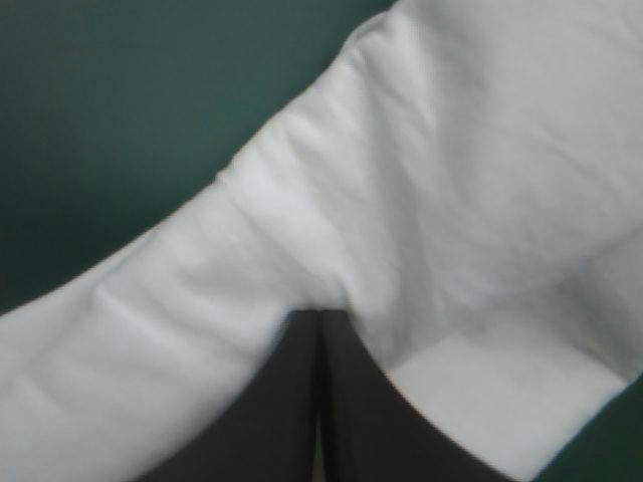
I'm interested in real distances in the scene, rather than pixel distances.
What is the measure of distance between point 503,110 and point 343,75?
0.147 ft

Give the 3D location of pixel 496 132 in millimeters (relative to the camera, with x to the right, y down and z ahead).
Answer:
(47, -22, 132)

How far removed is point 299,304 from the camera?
0.12m

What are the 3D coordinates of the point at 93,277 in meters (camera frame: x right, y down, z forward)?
(-0.048, 0.013, 0.108)

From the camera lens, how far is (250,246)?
0.378 ft

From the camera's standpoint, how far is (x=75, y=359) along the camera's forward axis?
0.10 meters

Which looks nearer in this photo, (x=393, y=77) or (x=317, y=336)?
(x=317, y=336)

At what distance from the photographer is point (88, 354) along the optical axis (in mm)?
105

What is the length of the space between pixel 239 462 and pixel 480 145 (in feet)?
0.33

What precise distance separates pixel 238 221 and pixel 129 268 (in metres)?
0.03

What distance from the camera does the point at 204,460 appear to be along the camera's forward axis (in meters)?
0.06

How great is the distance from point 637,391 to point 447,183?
0.10m

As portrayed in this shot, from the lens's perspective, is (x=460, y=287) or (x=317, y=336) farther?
(x=460, y=287)

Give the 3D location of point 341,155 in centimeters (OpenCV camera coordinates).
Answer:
(0.6, -1.5, 12.2)

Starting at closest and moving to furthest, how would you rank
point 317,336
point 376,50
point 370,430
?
point 370,430, point 317,336, point 376,50

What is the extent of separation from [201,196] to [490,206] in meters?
0.07

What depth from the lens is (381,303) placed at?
121mm

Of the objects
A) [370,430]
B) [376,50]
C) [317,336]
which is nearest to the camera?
[370,430]

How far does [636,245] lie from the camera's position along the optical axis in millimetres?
139

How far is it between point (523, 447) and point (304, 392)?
3.17 inches

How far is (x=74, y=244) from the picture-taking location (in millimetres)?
110

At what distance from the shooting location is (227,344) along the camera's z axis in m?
0.11
